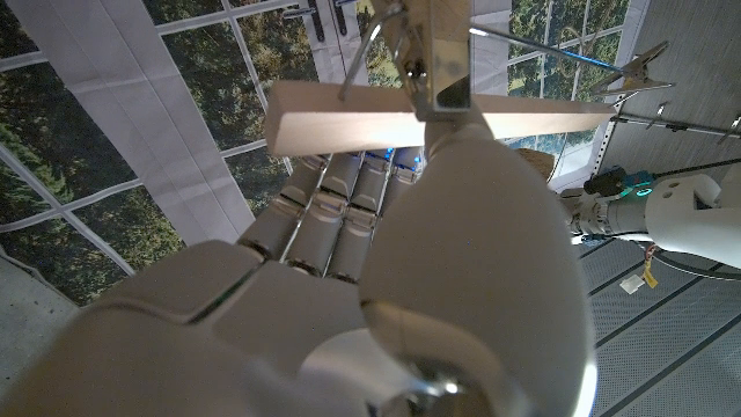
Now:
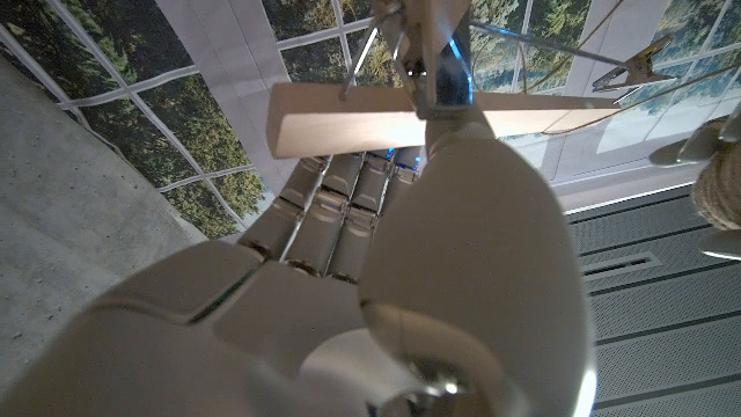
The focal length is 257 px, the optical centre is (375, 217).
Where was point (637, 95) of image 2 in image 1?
hidden
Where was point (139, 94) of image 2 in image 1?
[73, 212]
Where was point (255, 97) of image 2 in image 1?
[200, 199]
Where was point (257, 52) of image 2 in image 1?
[202, 161]
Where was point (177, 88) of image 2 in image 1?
[118, 201]
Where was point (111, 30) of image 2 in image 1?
[51, 159]
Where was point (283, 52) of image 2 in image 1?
[226, 159]
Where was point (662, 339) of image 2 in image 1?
[606, 351]
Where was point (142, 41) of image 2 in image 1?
[84, 164]
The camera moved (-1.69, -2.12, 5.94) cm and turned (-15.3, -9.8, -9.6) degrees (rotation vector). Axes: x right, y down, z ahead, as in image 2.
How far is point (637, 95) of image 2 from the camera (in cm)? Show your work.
Same point in image 1: hidden, so can't triangulate
Depth ~ 60.0 cm
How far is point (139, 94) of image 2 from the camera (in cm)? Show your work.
Same point in image 1: (73, 212)
Lens distortion: small, but non-square pixels can throw off triangulation
Depth ~ 47.4 cm
